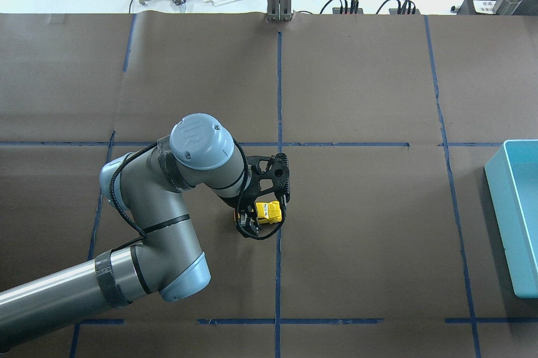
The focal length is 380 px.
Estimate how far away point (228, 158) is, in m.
0.53
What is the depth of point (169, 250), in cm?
52.0
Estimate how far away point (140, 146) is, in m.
0.89
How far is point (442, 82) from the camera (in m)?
0.97
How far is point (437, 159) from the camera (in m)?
0.89
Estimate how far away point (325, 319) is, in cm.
76.1
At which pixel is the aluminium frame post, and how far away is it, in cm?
(279, 8), 99.0 cm
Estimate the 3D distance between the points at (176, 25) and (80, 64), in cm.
27.0
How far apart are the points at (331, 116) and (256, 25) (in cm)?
34.1
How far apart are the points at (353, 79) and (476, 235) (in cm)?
47.7
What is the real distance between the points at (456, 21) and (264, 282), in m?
0.87
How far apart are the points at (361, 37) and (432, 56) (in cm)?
19.3
